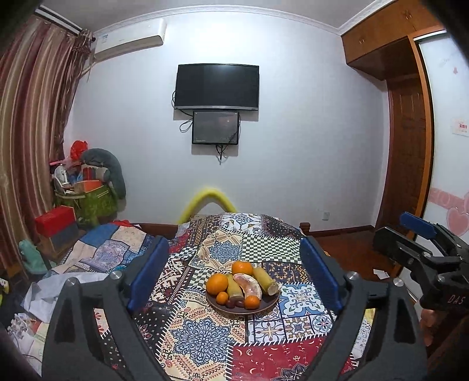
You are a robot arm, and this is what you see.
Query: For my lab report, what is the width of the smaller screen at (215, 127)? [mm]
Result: 386 mm
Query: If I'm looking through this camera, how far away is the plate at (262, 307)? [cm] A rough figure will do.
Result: 36 cm
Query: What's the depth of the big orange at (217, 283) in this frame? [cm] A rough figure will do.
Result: 41 cm
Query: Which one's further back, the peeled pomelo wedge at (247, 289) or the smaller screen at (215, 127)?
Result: The smaller screen
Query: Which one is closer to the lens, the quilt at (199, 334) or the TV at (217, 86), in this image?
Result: The quilt
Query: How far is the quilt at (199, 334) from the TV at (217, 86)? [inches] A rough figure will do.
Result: 63 in
